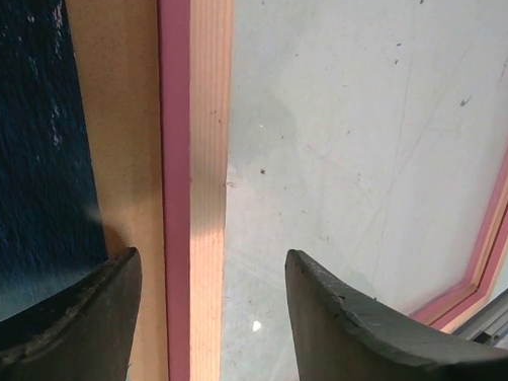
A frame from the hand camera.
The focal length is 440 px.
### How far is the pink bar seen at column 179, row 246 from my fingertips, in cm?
1.4 cm.

